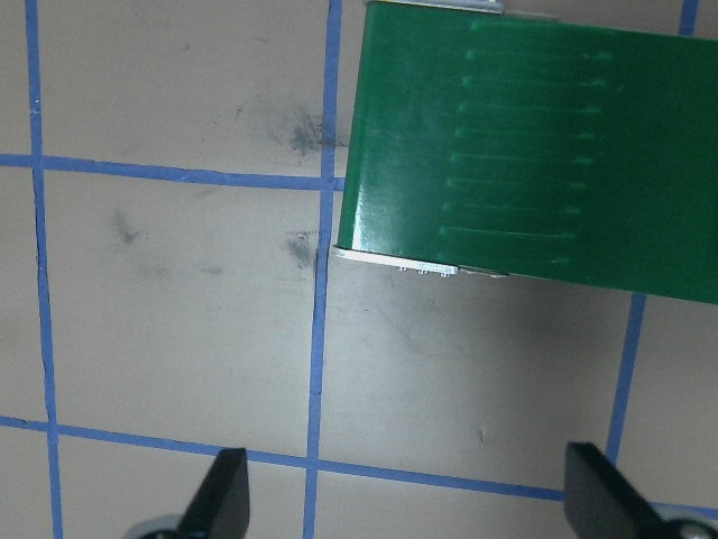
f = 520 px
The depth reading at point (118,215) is 42.5 cm.
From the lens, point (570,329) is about 40.0 cm away.
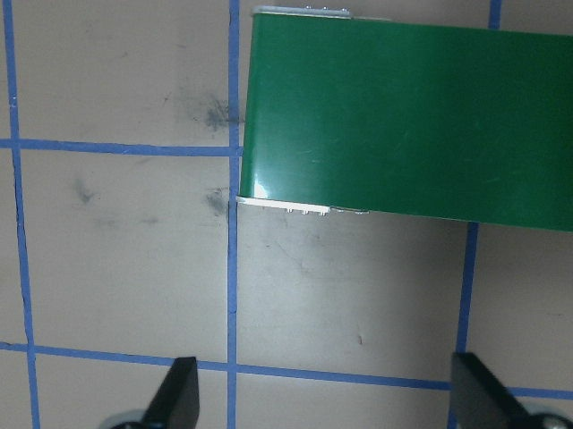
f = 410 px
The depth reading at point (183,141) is 42.7 cm.
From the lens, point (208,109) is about 41.9 cm away.
